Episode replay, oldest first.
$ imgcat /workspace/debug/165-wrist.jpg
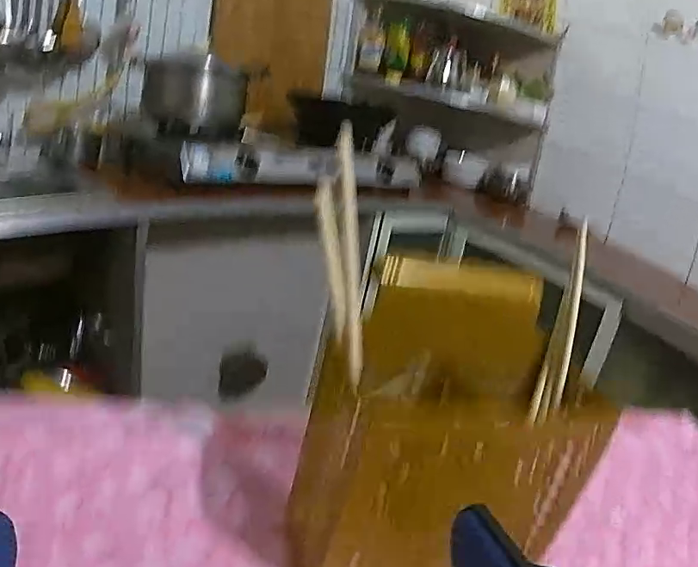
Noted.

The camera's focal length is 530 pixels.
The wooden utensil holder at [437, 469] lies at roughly 22.3 centimeters from the camera.
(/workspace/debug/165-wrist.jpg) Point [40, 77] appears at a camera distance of 110.6 centimeters.
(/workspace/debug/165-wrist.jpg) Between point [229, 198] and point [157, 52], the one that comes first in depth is point [229, 198].
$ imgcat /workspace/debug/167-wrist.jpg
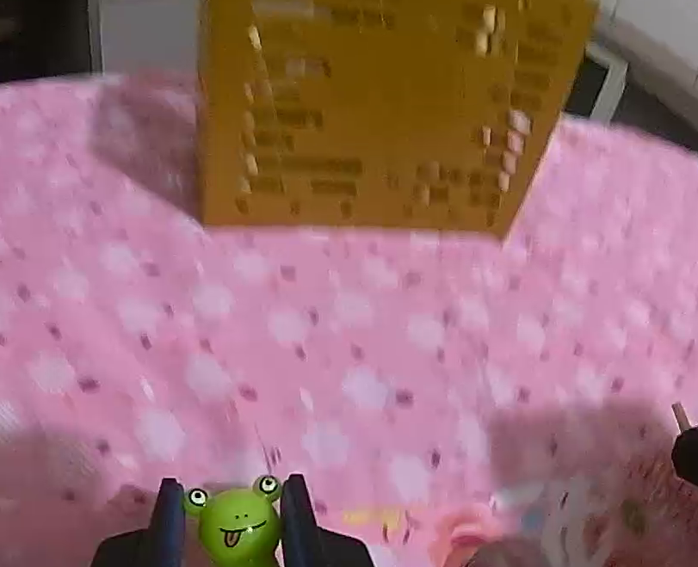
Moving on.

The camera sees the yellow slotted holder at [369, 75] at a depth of 18.8 centimeters.
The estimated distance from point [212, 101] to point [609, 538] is 21.0 centimeters.
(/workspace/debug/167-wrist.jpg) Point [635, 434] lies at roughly 19.5 centimeters from the camera.
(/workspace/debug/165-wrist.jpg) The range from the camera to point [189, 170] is 97.6 centimeters.
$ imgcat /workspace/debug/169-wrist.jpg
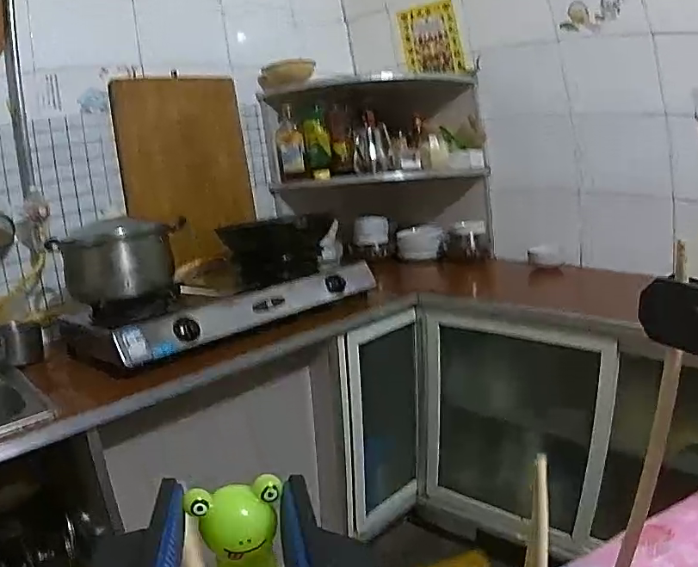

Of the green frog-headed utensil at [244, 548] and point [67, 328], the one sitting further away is point [67, 328].
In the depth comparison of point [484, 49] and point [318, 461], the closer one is point [318, 461].
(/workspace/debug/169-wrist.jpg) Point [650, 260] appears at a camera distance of 150.4 centimeters.
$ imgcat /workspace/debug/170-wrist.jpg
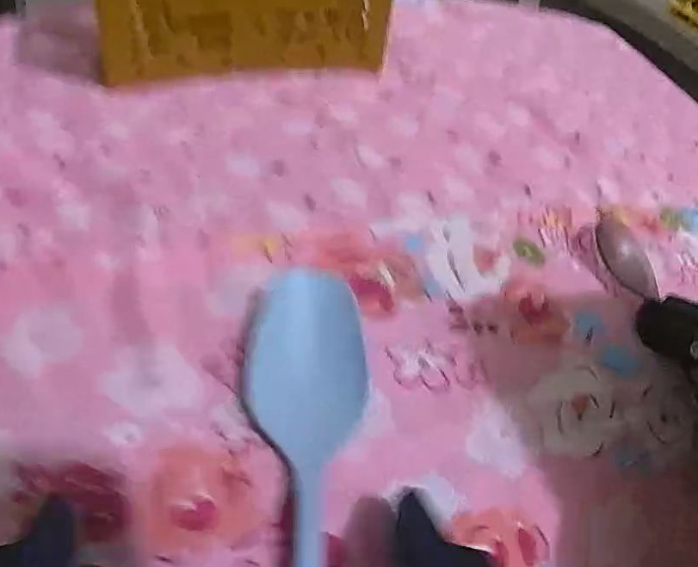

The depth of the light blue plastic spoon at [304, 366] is 14.1 centimeters.
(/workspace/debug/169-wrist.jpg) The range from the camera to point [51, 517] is 102.6 centimeters.
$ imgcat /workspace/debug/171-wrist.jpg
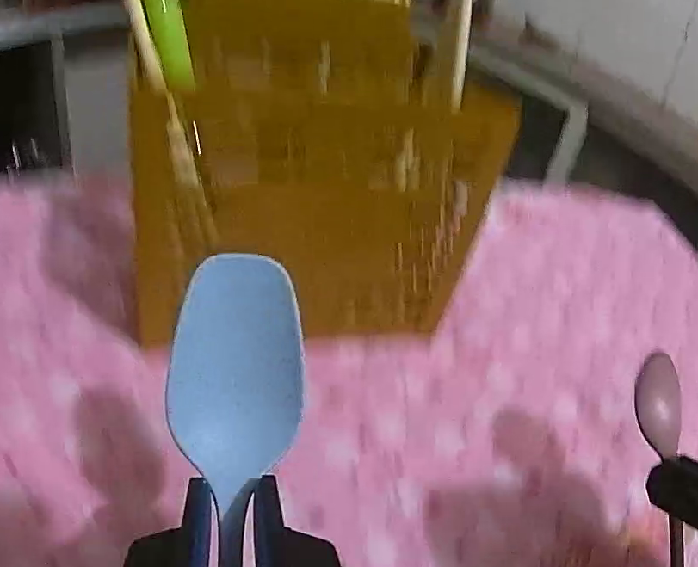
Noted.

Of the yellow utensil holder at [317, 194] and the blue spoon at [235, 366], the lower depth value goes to the blue spoon.
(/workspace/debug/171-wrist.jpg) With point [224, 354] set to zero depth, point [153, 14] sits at 7.0 centimeters.
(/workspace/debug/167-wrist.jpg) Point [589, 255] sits 27.3 centimeters from the camera.
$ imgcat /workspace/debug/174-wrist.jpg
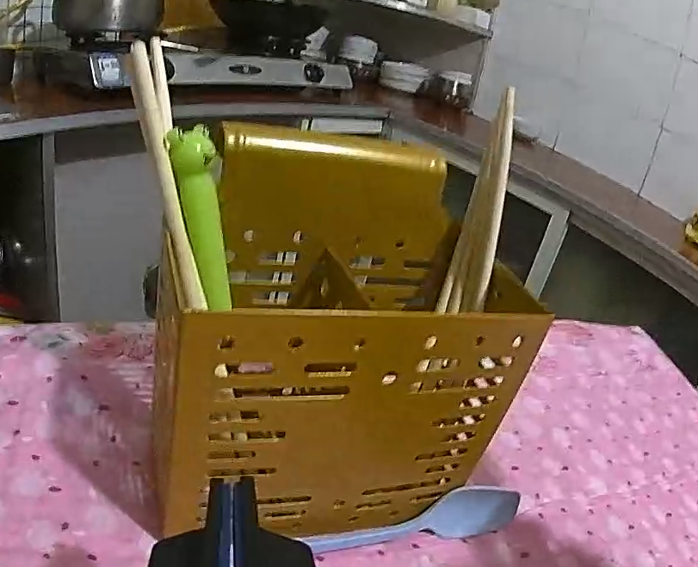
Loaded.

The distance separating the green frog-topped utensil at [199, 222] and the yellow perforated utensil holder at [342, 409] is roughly 9.0 centimeters.
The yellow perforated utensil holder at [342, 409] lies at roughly 19.4 centimeters from the camera.
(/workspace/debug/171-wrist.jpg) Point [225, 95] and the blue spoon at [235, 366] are 9.5 centimeters apart.
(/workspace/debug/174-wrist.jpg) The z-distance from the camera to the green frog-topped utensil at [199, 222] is 20.0 centimeters.
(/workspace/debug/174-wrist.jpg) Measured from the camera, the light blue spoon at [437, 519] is 25.4 centimeters away.
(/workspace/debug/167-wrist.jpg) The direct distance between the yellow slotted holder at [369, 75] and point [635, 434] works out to 17.6 centimeters.
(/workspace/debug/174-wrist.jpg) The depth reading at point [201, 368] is 16.2 centimeters.
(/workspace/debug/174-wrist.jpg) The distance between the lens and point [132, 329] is 33.5 centimeters.
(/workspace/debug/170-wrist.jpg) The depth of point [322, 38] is 26.5 centimeters.
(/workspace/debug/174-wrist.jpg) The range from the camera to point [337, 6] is 174.4 centimeters.
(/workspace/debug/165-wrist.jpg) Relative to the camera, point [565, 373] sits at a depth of 29.5 centimeters.
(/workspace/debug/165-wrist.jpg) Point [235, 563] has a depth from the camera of 25.9 centimeters.
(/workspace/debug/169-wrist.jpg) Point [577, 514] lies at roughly 118.3 centimeters from the camera.
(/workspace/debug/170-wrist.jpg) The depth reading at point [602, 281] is 20.5 centimeters.
